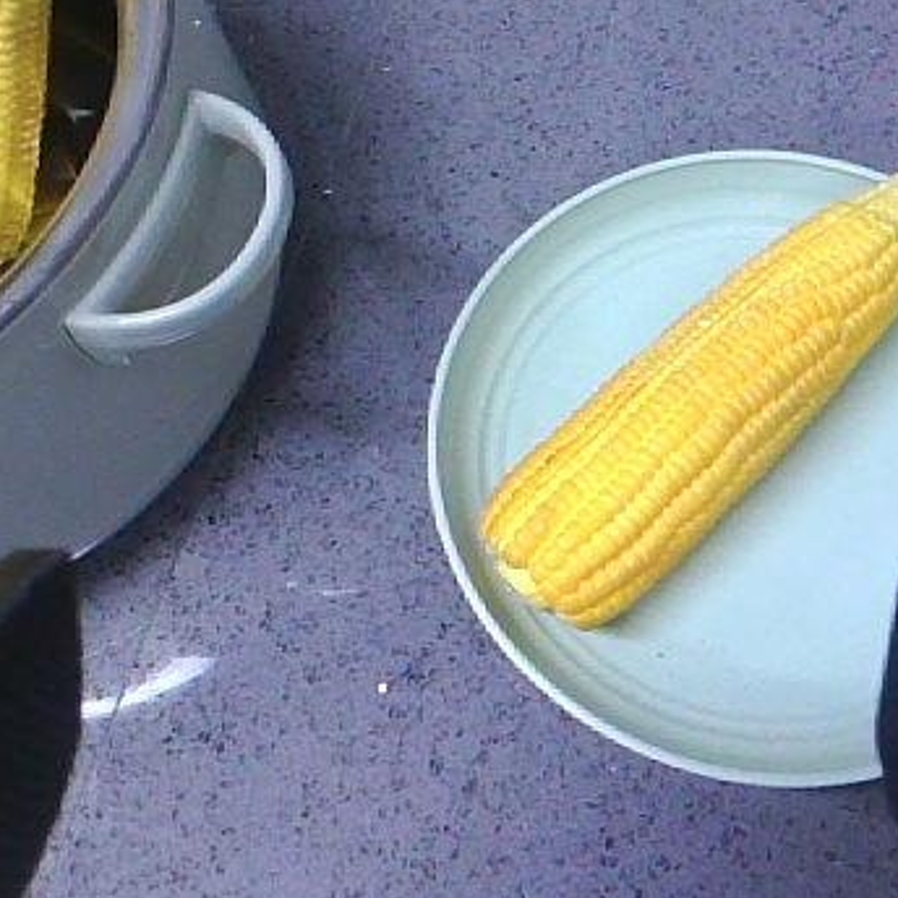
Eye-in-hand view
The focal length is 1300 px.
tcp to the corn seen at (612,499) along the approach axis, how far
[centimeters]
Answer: Around 21.0 centimeters
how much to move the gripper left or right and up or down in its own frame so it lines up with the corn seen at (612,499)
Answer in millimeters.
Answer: 34 millimeters to the right and 98 millimeters down
